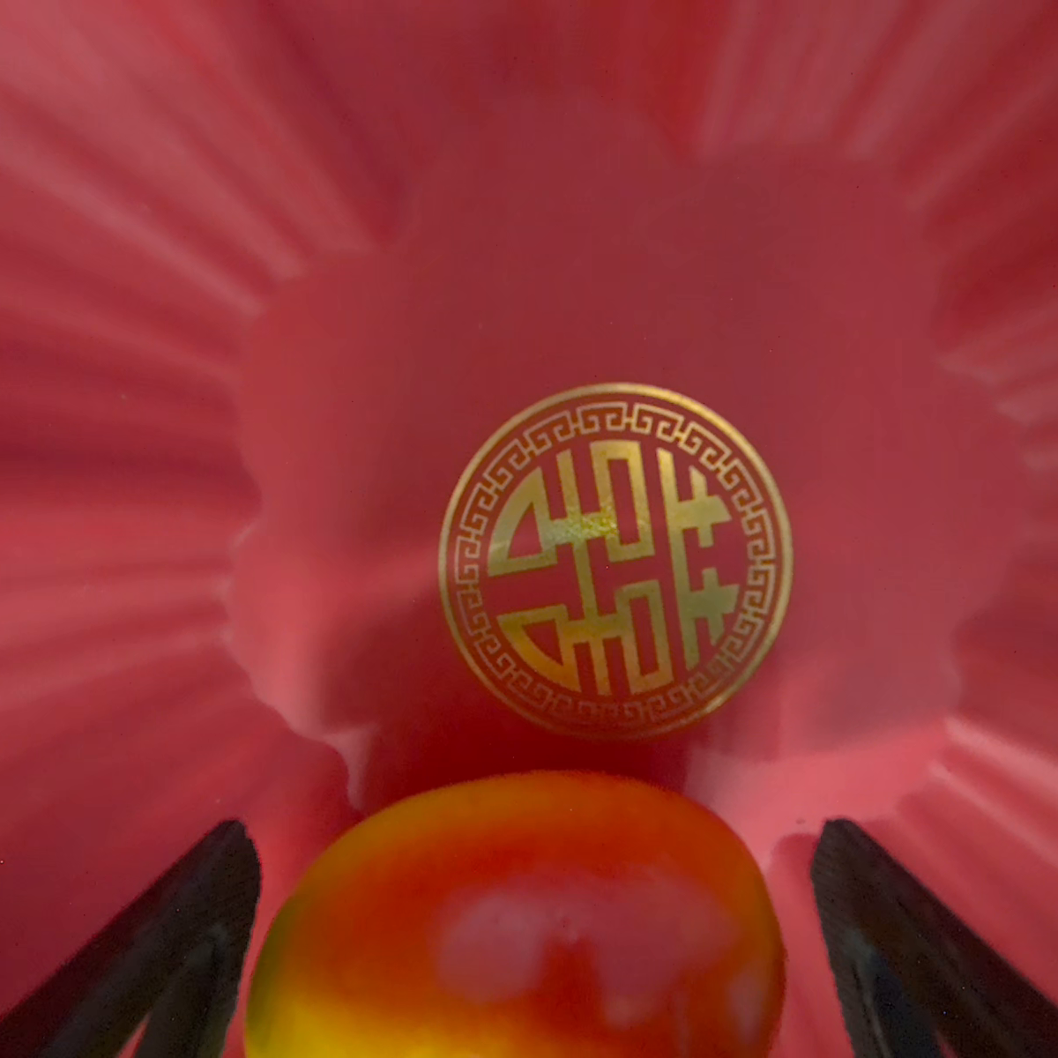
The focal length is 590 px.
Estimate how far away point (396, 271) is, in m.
0.091
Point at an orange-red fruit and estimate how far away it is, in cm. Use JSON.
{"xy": [531, 916], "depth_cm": 7.3}
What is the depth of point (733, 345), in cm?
9.2
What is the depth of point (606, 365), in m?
0.094
